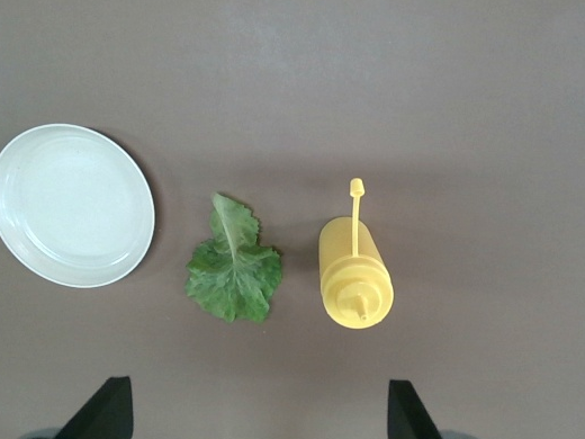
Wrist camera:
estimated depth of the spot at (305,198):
52 cm
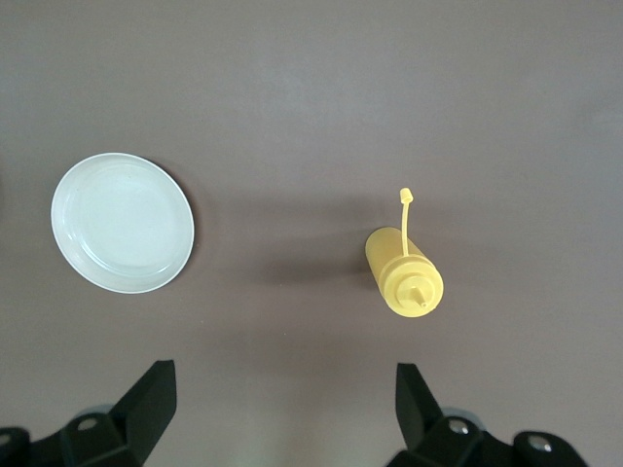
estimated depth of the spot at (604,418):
60 cm
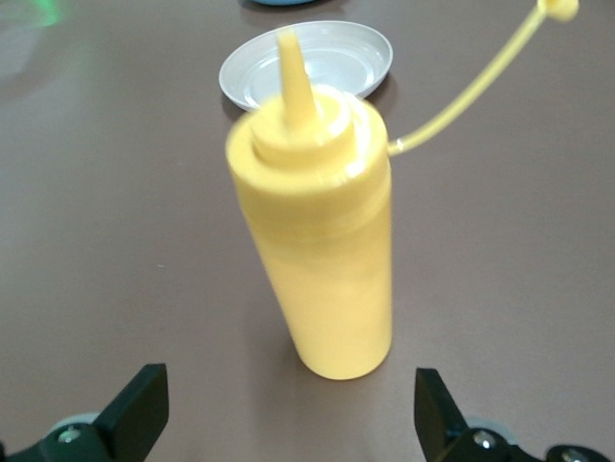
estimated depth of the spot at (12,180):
45 cm
